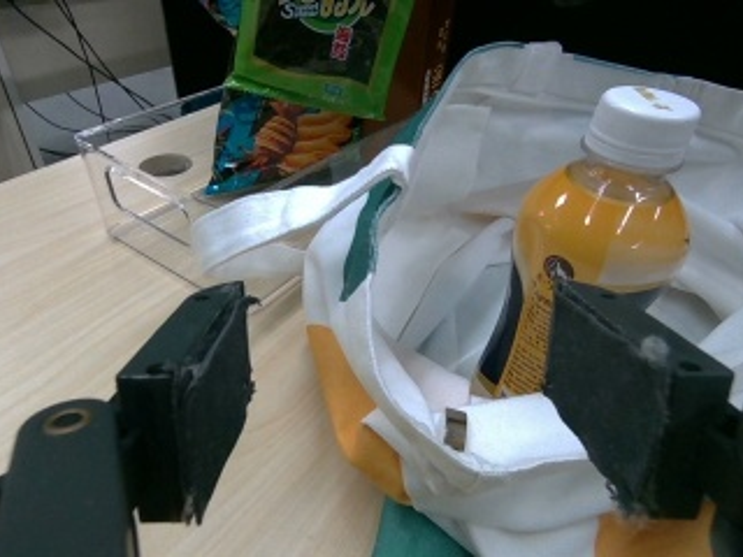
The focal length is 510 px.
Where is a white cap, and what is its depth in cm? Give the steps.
Pixel: (644, 119)
Opposite edges: (598, 109), (686, 144)
Size in the image = √((686 − 598)² + (144 − 109)²) = 95 px
True size ≈ 2.9 cm
Distance = focal length × true size ÷ size in the image = 510 × 2.9 ÷ 95 = 15.6 cm
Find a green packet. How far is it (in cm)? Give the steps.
Pixel: (316, 45)
Opposite edges: (240, 30), (395, 60)
Size in the image = √((395 − 240)² + (60 − 30)²) = 158 px
True size ≈ 10.4 cm
Distance = focal length × true size ÷ size in the image = 510 × 10.4 ÷ 158 = 33.6 cm
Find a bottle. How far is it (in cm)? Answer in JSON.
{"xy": [600, 230], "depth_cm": 16.8}
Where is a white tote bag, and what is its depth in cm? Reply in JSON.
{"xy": [402, 263], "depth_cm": 34.4}
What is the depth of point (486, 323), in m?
0.313
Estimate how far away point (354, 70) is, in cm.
31.8
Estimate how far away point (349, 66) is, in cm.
31.8
